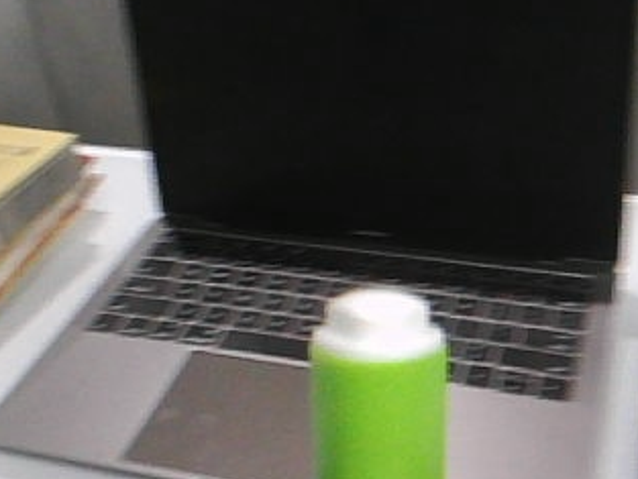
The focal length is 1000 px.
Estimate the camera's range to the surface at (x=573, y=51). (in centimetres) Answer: 53.0 cm
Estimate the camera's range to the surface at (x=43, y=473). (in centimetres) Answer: 50.0 cm
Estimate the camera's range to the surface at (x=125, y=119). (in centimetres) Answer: 107.9 cm
